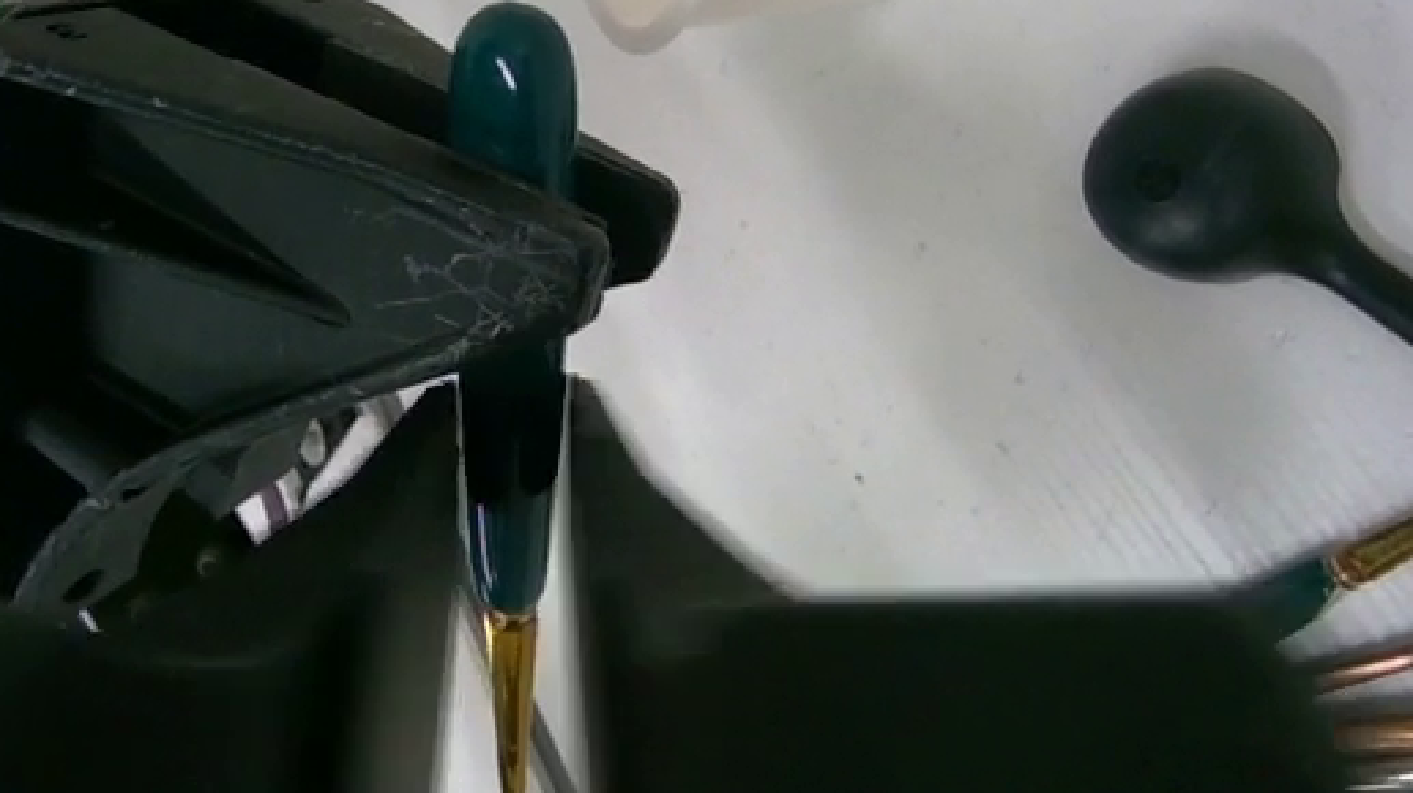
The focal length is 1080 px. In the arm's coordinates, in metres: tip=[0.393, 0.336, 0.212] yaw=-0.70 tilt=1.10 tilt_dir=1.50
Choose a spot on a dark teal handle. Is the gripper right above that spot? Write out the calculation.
Dark teal handle: at (512, 72)
Where the gripper would land: (1081, 302)
Offset right in the picture ≈ 0.022 m (measured parallel to the ground, though from here the point appears left of the landing spot)
Offset up in the picture ≈ 0.042 m
Picture right, in the arm's axes = (cos(yaw), sin(yaw)) = (cos(-0.70), sin(-0.70)) = (0.765, -0.644)
Picture up, in the arm's axes = (-sin(yaw), cos(yaw)) = (0.644, 0.765)
Move = offset right * picture right + offset up * picture up = 0.022 * (0.765, -0.644) + 0.042 * (0.644, 0.765) = (0.044, 0.018) m
New position = tip + move = (0.393, 0.336) + (0.044, 0.018) = (0.437, 0.354) m
Length of the move = sqrt(0.044^2 + 0.018^2) = 0.048 m
Lined up (within 0.02 m)? 0.048 >= 0.02, so no
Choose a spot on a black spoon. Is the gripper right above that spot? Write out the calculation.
Black spoon: at (1212, 176)
Where the gripper would land: (1081, 302)
Offset right in the picture ≈ 0.036 m
Offset up in the picture ≈ 0.030 m
Picture right, in the arm's axes = (cos(yaw), sin(yaw)) = (cos(-0.70), sin(-0.70)) = (0.765, -0.644)
Picture up, in the arm's axes = (-sin(yaw), cos(yaw)) = (0.644, 0.765)
Move = offset right * picture right + offset up * picture up = 0.036 * (0.765, -0.644) + 0.030 * (0.644, 0.765) = (0.047, 0.000) m
New position = tip + move = (0.393, 0.336) + (0.047, 0.000) = (0.440, 0.336) m
Length of the move = sqrt(0.047^2 + 0.000^2) = 0.047 m
Lined up (within 0.02 m)? 0.047 >= 0.02, so no
